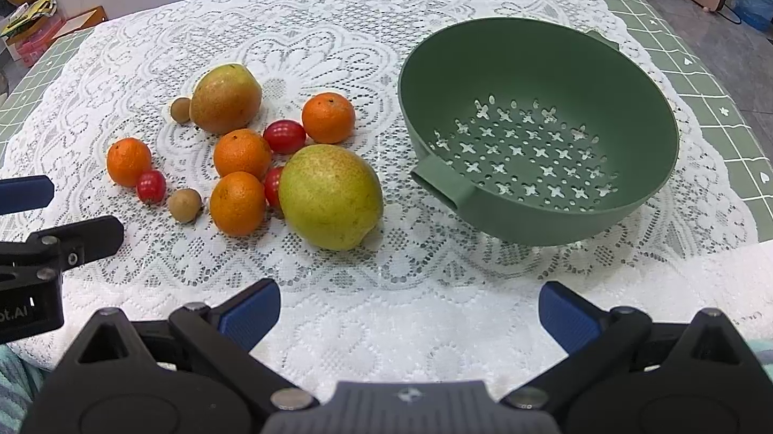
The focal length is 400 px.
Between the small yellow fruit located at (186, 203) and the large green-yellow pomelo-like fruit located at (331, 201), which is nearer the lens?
The large green-yellow pomelo-like fruit.
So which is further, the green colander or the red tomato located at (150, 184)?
The green colander.
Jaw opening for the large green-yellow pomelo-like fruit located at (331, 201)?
67 mm.
